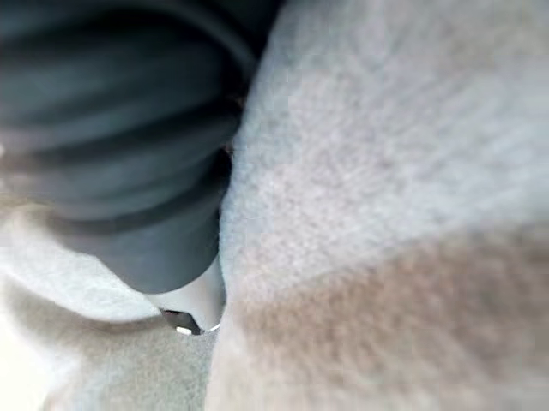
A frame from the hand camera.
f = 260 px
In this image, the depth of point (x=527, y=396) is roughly 2.0 centimeters.
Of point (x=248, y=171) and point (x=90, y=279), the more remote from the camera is point (x=90, y=279).
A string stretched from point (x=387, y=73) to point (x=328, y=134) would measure 1.6 centimeters.
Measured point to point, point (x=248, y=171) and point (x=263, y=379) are 3.6 centimeters apart.
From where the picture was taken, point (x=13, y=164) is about 3.2 centimeters away.
